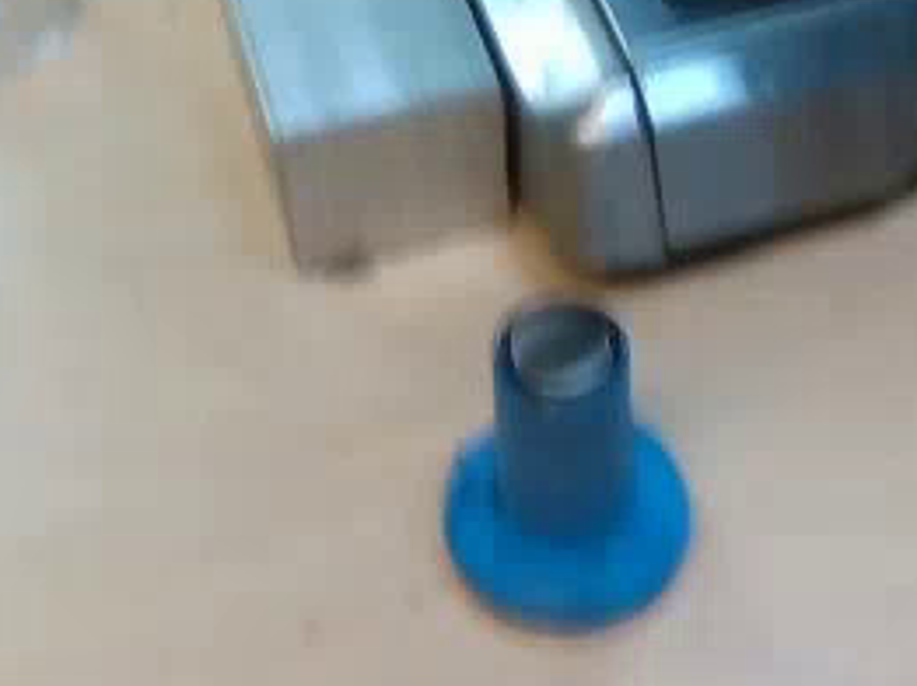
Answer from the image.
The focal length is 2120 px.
the blue tamper how wide
Measure in cm. Digits only.
Answer: 4.4
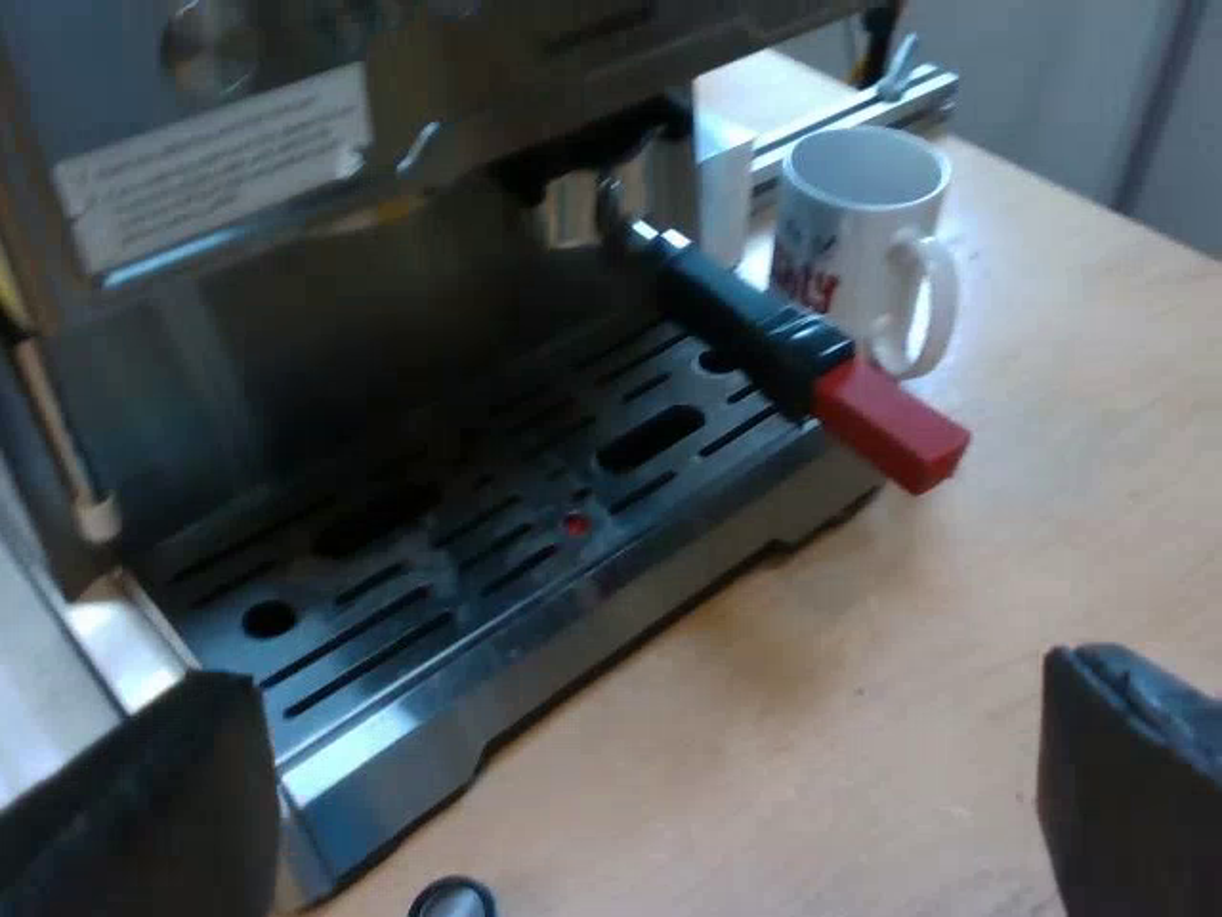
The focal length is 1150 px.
the white mug how wide
Measure in cm. Digits only.
Answer: 8.9
